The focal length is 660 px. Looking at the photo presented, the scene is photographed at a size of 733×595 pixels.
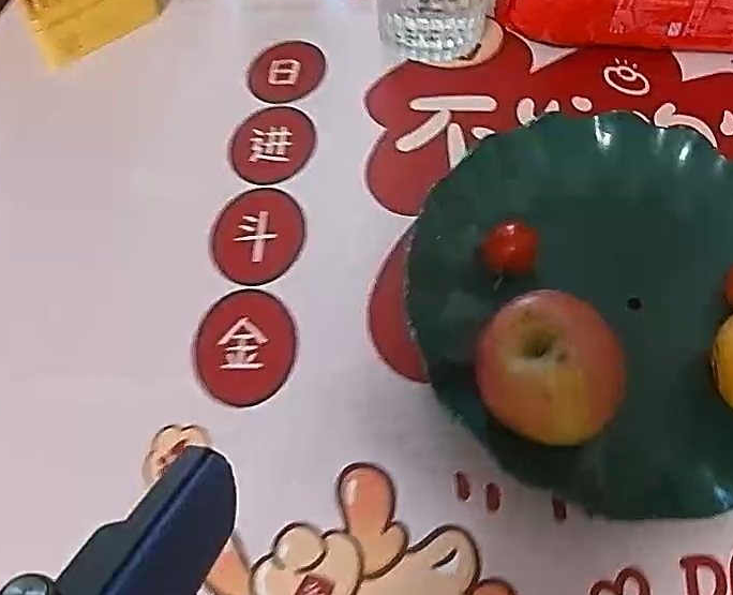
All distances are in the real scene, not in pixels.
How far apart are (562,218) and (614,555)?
7.27 inches

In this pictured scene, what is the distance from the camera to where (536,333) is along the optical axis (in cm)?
26.5

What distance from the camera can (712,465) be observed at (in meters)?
0.277

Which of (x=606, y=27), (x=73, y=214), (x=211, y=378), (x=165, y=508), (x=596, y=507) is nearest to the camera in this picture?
(x=165, y=508)

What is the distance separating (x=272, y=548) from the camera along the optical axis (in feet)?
0.934

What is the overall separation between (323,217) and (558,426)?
0.596 feet

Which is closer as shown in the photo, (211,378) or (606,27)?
(211,378)

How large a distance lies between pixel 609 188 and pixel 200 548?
0.324 metres

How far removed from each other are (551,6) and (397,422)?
0.966ft

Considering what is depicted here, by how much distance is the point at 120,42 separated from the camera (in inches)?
18.16

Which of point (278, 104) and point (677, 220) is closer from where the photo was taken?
point (677, 220)

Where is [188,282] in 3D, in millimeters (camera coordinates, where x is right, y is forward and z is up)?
(-99, 354, 7)

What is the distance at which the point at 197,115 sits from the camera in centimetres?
41.6

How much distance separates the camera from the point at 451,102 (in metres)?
0.413

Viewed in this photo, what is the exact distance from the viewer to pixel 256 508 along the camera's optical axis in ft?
0.964

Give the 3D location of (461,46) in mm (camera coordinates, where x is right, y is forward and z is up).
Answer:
(61, 427, 172)

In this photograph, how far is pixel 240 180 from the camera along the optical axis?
388 mm

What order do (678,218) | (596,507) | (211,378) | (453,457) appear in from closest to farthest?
(596,507)
(453,457)
(211,378)
(678,218)

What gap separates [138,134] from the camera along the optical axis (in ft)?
1.350

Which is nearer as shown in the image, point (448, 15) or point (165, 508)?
point (165, 508)

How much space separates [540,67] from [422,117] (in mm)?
99

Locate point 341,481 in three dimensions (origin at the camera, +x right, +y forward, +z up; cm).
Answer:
(-1.4, 29.9, -8.5)

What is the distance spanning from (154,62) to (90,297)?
0.632 ft
